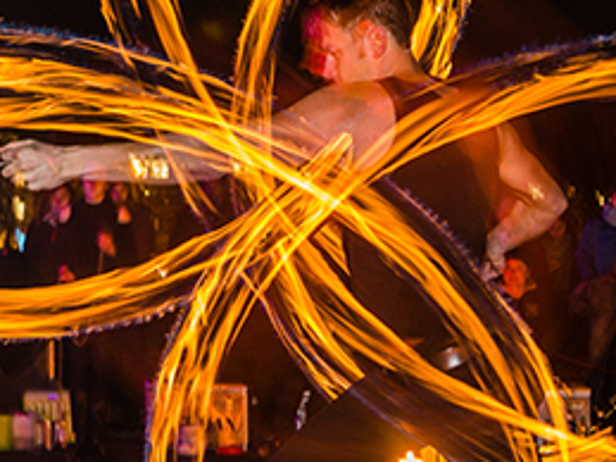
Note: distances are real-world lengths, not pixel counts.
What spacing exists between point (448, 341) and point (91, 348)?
5449mm

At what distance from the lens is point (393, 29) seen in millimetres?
3085

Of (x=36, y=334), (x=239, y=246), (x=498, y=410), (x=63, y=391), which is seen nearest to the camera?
(x=498, y=410)

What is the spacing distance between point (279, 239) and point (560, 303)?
6.82 m

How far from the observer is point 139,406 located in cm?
929

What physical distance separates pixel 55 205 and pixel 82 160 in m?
5.06

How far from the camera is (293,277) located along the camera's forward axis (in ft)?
12.8

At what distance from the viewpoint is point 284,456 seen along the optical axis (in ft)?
10.2

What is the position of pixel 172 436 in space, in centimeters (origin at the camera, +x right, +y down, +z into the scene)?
(-47, 71, 369)

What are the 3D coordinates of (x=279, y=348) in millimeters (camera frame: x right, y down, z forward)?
(-214, 894, 8087)

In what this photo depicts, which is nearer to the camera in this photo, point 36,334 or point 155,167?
point 155,167

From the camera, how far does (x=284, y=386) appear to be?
8.27m

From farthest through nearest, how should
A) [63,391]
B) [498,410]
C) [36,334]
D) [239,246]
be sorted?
1. [63,391]
2. [36,334]
3. [239,246]
4. [498,410]

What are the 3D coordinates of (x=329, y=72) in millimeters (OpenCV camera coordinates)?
(67, -485, 3267)

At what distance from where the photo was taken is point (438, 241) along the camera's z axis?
309 centimetres

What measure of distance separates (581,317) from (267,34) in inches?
228

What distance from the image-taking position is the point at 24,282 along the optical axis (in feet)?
26.8

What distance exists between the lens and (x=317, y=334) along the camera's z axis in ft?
12.6

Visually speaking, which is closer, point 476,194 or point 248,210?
point 476,194

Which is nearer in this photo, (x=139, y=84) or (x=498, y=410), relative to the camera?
(x=498, y=410)

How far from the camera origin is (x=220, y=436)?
8.35 metres

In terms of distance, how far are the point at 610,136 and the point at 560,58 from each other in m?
10.6

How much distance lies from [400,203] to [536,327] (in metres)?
6.75
